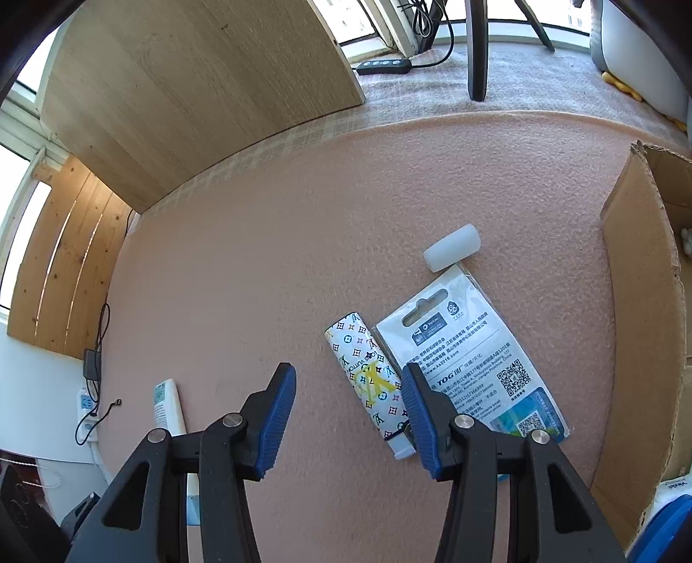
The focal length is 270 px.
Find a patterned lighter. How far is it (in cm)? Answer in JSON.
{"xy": [373, 378], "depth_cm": 13.0}
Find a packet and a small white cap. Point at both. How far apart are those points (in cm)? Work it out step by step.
Packet: pixel (467, 352), depth ~ 11.6 cm
Small white cap: pixel (459, 243), depth ~ 12.2 cm
Gap across the image ~ 5.3 cm
Depth gap = 12.2 - 11.6 = 0.6 cm
Straight-line distance = sqrt(gap across the image**2 + depth gap**2) = sqrt(5.3**2 + 0.6**2) = 5.3 cm
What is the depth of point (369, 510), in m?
0.117
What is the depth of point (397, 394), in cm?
12.2
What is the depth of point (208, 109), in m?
0.227
